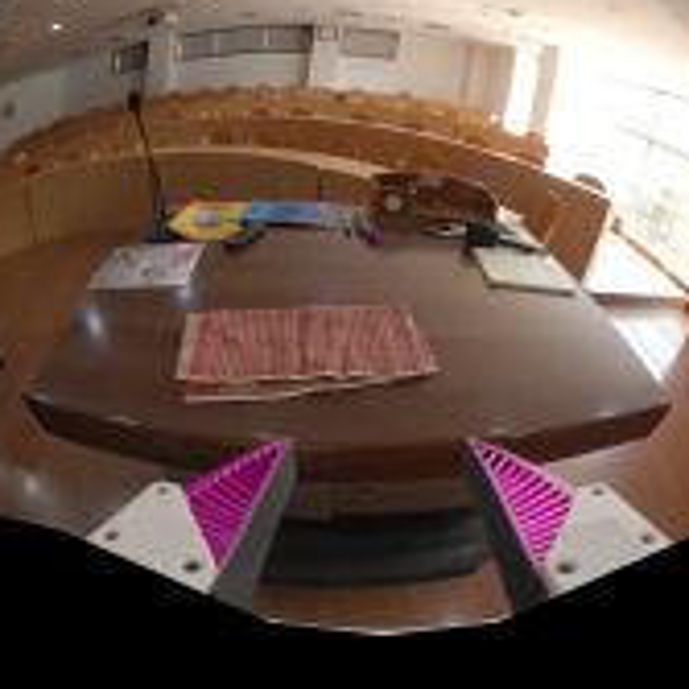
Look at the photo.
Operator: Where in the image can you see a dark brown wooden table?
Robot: (501, 377)
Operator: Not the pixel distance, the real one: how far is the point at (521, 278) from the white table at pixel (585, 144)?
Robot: I don't see the white table anywhere in the frame.
